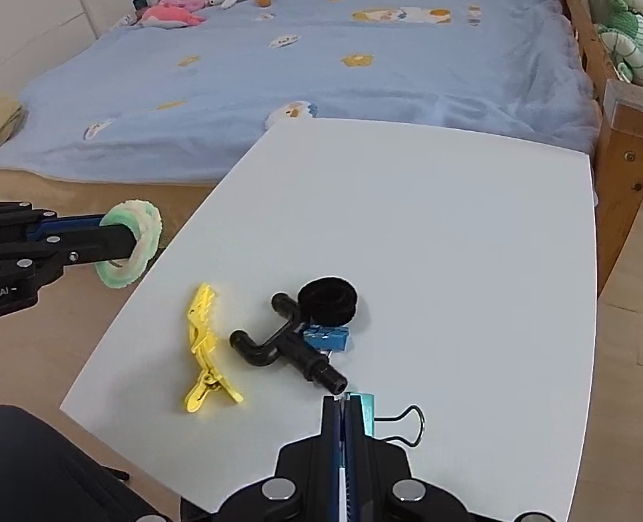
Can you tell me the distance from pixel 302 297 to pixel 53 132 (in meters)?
1.059

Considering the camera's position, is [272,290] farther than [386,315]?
Yes

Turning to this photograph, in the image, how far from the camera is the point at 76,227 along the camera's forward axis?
191 millimetres

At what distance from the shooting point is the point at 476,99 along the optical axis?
1.643 feet

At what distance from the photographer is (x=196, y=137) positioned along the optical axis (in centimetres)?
63.0

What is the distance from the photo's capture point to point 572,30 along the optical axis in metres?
0.661

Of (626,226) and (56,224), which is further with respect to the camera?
(626,226)

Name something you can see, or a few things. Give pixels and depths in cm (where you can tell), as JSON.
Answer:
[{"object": "black hair tie", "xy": [330, 295]}, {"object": "teal binder clip", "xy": [368, 410]}, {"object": "yellow hair clip", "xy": [207, 349], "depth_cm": 25.8}, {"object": "black pipe fitting", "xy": [284, 349], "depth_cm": 24.0}, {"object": "blue bed", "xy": [337, 69], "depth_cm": 73.9}, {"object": "small blue clip", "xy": [327, 337], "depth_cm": 24.1}]

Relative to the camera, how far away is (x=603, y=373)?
0.632 metres

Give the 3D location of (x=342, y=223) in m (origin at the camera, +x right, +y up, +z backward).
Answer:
(0.016, 0.030, -0.322)

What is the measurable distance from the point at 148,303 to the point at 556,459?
1.010ft

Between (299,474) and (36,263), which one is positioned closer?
(299,474)

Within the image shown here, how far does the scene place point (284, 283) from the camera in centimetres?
29.3

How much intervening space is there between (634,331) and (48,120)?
164.5cm

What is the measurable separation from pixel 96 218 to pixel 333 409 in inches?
6.49

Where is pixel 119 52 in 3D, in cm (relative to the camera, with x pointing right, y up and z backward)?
(-76.7, 81.6, -128.8)

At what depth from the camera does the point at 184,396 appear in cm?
24.6

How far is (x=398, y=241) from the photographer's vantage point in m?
0.298
